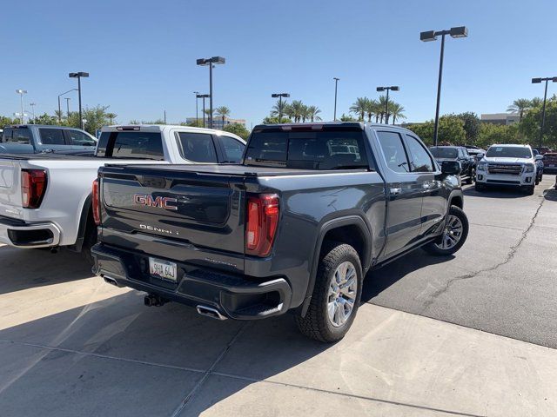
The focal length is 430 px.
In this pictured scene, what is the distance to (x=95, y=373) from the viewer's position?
10.4ft

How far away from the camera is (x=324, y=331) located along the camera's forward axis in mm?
3436

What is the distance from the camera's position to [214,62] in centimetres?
2408

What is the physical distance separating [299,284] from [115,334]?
1.85 metres

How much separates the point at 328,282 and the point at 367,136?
1.63 metres

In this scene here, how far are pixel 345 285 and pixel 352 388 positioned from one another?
88cm

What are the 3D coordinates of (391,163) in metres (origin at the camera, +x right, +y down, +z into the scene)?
(1.18, -0.47, 4.50)

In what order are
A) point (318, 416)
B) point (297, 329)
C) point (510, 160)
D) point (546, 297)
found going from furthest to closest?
1. point (510, 160)
2. point (546, 297)
3. point (297, 329)
4. point (318, 416)

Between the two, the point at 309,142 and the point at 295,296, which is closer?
the point at 295,296

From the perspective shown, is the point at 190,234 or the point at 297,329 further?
the point at 297,329

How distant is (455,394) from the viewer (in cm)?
298

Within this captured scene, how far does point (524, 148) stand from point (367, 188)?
1539 centimetres

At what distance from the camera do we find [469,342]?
12.2 feet

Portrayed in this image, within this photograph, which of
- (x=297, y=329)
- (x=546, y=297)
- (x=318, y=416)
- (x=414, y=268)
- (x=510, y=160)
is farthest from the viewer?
(x=510, y=160)

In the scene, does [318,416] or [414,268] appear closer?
[318,416]

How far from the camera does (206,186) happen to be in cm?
293

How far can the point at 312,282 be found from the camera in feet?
10.5

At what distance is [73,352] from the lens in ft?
11.4

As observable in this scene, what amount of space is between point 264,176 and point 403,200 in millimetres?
2253

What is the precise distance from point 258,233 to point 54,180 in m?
2.95

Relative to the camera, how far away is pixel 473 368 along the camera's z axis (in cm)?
332

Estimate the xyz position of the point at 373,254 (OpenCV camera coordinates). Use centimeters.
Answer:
(90, 43, 404)

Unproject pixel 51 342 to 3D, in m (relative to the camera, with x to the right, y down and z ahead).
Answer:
(-1.92, 1.14, 3.63)
